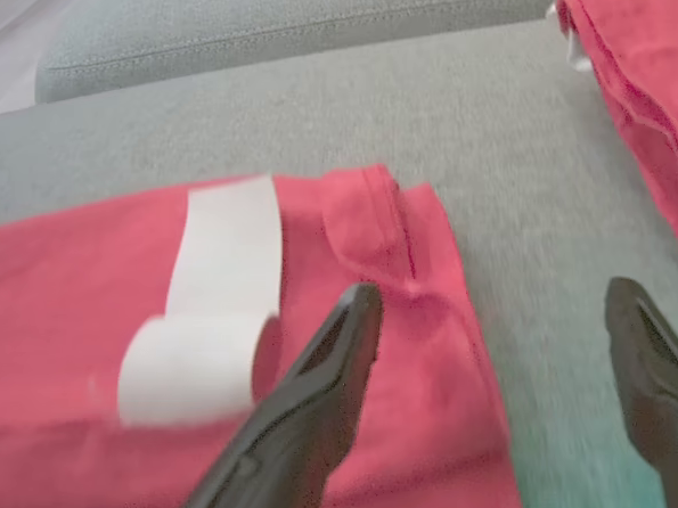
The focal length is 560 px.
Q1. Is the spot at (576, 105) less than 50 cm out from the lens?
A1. Yes.

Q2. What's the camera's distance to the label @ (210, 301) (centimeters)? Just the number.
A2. 13.9

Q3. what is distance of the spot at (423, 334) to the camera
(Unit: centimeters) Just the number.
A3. 12.7

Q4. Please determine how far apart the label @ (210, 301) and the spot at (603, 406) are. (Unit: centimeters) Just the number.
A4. 9.3

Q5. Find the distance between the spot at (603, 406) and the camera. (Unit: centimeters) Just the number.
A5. 11.7

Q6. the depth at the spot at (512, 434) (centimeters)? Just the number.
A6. 12.0

